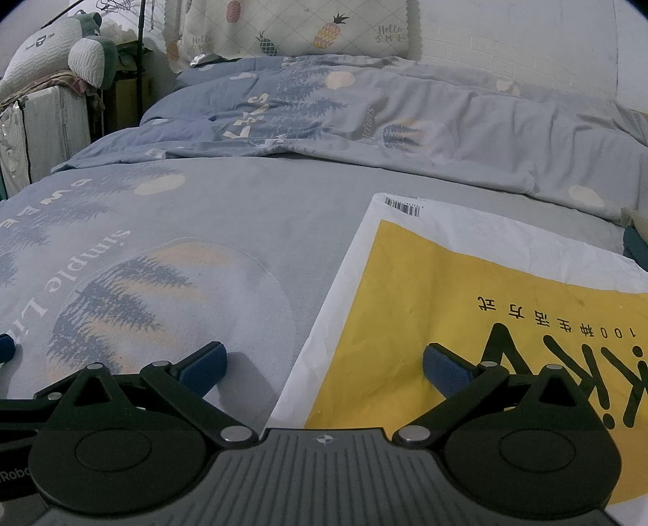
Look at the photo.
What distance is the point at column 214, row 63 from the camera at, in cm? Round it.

100 centimeters

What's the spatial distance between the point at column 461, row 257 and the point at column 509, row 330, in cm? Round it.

7 centimeters

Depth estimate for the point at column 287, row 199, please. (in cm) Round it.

32 centimeters

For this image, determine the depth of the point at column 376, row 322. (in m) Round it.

0.16 meters

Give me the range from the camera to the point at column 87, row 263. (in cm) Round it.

20 centimeters

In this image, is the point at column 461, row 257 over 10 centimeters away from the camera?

Yes

